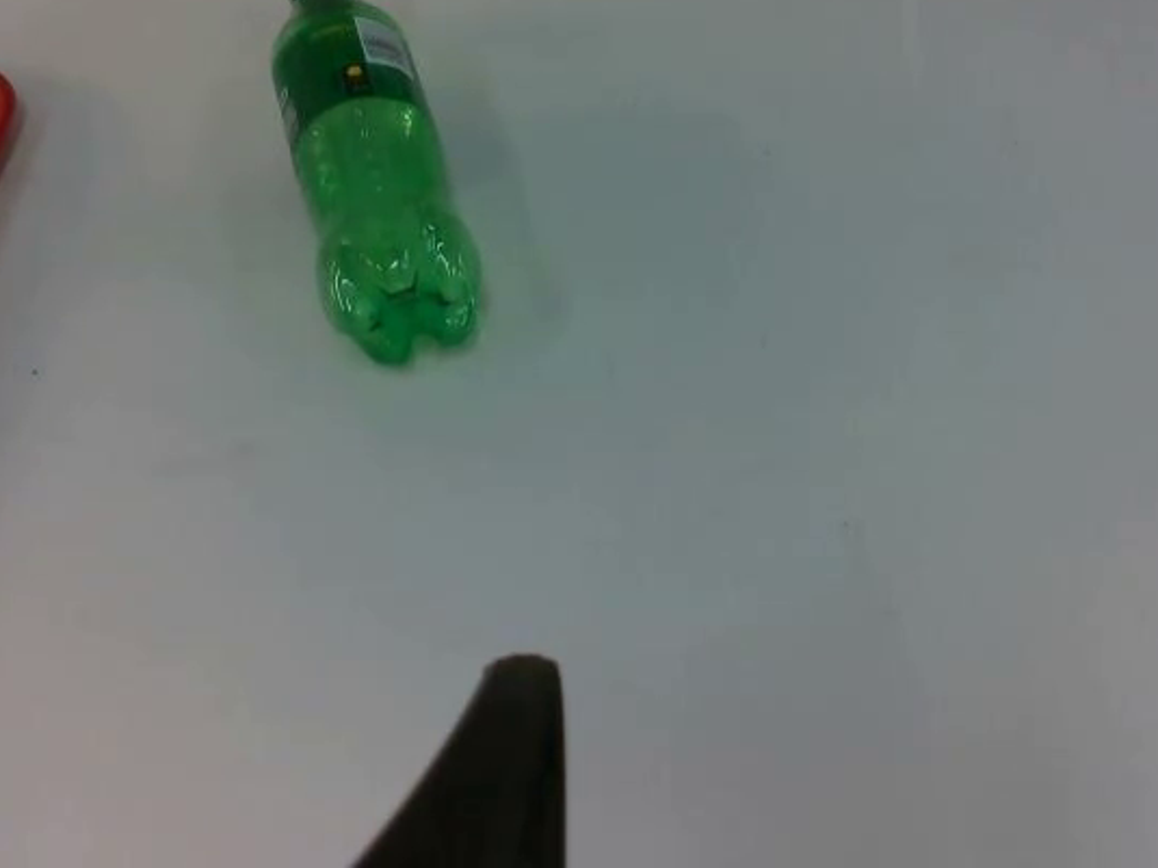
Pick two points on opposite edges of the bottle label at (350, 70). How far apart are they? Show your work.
True span ≈ 5.6 cm
Opposite edges: (278, 93), (408, 53)
Span in the image = √((408 − 278)² + (93 − 53)²) = 136 px
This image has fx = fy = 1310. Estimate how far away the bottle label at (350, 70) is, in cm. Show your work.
Depth = focal length × true span / span in the image = 1310 × 5.6 / 136 = 53.9 cm
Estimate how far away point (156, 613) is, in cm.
45.0
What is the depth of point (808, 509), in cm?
46.6
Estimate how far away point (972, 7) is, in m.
0.648
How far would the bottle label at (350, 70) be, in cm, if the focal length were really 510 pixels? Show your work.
Depth = focal length × true span / span in the image = 510 × 5.6 / 136 = 21.0 cm
